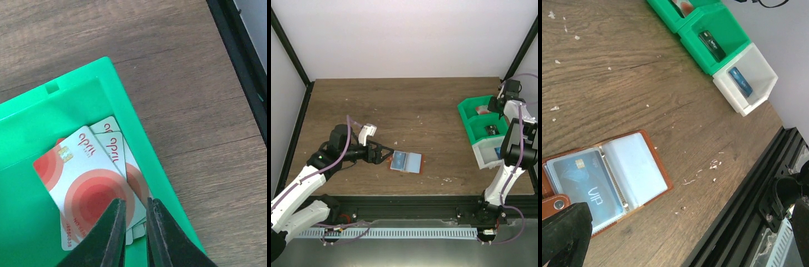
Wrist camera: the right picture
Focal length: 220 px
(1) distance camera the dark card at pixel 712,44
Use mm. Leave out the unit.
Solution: 585
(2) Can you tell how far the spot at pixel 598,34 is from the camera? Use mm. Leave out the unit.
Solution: 382
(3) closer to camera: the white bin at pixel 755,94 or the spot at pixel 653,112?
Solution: spot at pixel 653,112
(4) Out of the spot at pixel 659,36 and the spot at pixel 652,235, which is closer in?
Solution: spot at pixel 652,235
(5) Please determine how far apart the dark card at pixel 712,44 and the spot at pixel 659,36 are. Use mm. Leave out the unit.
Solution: 173
